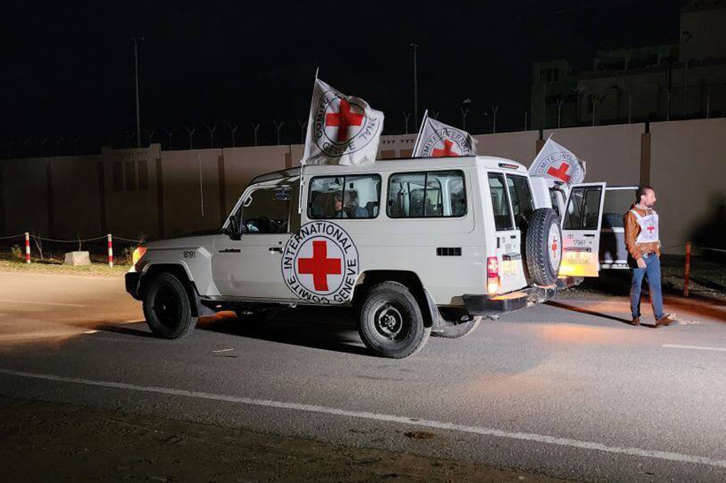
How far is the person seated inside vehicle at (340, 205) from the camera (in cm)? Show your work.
Endpoints: (338, 192), (341, 218)
Physical span ~ 28.8 cm
Span in pixels = sqrt((341 - 338)**2 + (218 - 192)**2) = 26 px
Focal length ~ 700 px
Depth = focal length * physical span / span in pixels = 700 * 28.8 / 26 = 775.4 cm
